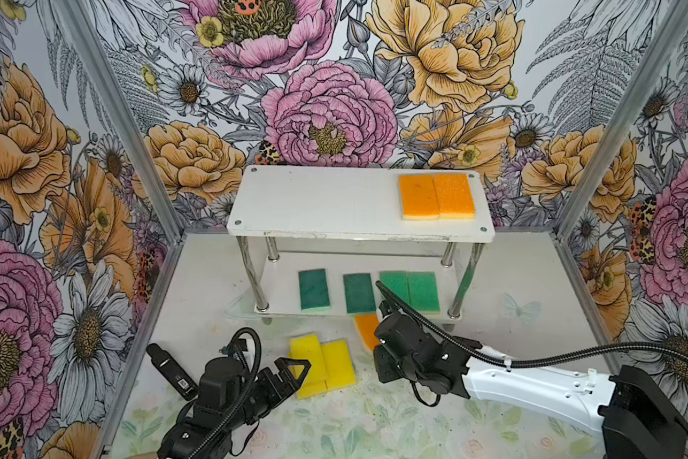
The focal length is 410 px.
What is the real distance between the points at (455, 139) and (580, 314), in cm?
56.3
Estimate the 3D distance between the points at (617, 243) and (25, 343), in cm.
130.5
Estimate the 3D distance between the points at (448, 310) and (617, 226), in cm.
50.5
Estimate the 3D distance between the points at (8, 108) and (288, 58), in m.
0.53
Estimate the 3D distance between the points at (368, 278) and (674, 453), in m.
0.68
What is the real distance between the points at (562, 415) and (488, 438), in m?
0.40
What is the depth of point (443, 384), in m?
0.59
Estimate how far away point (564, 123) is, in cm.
103.0
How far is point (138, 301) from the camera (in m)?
1.07
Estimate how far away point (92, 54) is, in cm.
86.1
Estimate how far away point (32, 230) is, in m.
0.72
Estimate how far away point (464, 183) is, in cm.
81.9
